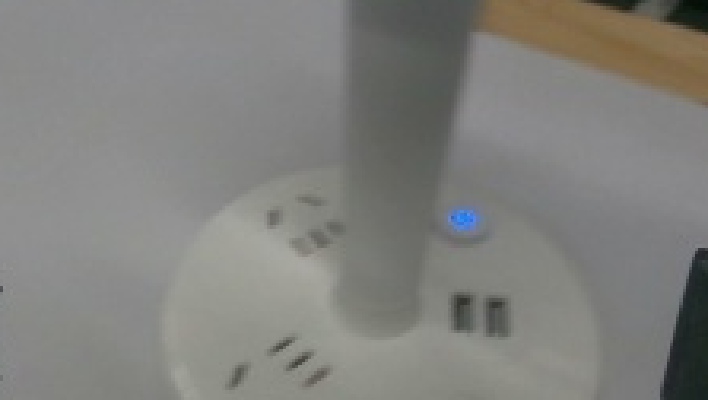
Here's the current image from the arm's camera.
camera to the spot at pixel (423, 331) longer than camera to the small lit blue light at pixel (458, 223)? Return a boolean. false
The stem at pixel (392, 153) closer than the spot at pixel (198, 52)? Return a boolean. true
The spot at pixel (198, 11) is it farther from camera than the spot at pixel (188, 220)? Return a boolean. true
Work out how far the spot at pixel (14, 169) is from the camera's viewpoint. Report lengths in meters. approximately 0.258 m
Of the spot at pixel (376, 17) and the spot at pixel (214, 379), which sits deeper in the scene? the spot at pixel (214, 379)
